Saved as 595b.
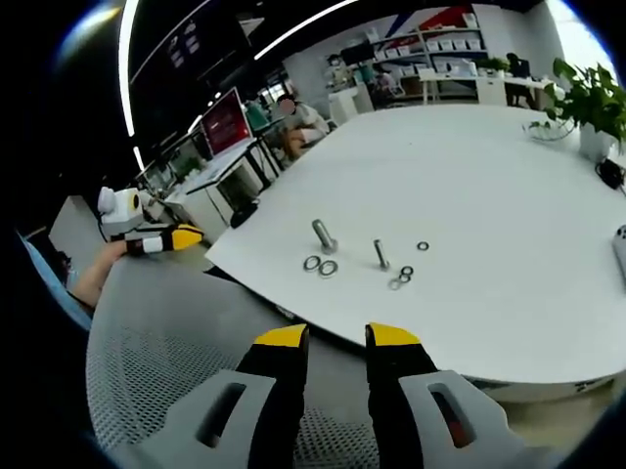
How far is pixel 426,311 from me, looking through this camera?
0.237 m
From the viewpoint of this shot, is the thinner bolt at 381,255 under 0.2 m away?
no
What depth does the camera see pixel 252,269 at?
0.443 m
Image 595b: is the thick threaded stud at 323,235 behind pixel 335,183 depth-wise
no
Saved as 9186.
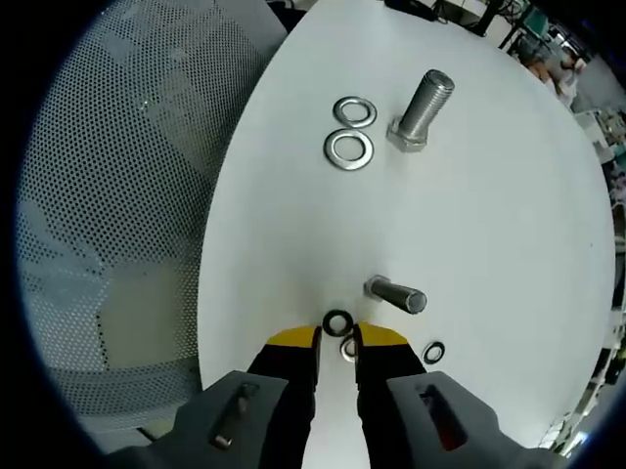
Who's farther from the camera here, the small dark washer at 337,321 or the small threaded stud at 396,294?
the small dark washer
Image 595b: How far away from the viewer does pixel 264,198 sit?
0.704 m
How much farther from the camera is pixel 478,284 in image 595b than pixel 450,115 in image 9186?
0.070 m
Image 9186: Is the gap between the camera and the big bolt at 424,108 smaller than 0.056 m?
no
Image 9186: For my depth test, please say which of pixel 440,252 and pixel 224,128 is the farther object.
pixel 224,128
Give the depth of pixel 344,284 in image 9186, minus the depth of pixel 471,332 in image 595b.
-0.056 m
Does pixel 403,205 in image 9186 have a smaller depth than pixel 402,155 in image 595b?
yes
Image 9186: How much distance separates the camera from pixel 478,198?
0.143 m
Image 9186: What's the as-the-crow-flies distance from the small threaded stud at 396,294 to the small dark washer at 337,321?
0.061 m
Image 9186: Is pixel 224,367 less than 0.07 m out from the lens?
no
